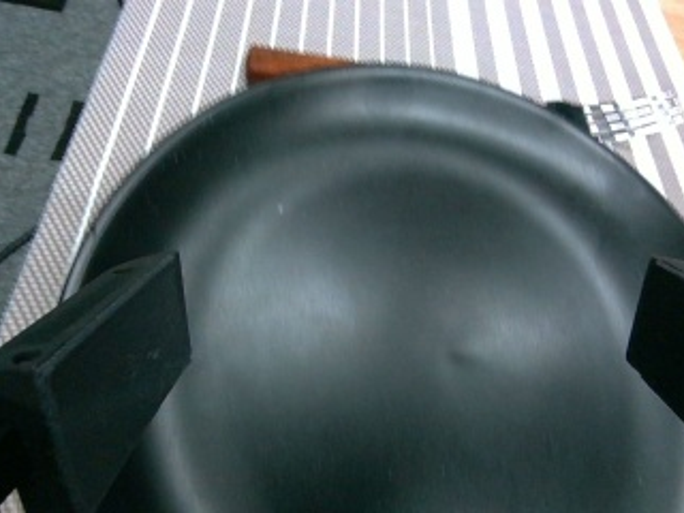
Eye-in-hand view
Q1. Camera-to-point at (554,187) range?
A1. roughly 0.185 meters

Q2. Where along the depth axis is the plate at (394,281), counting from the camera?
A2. roughly 0.159 meters

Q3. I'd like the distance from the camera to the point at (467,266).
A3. roughly 0.167 meters

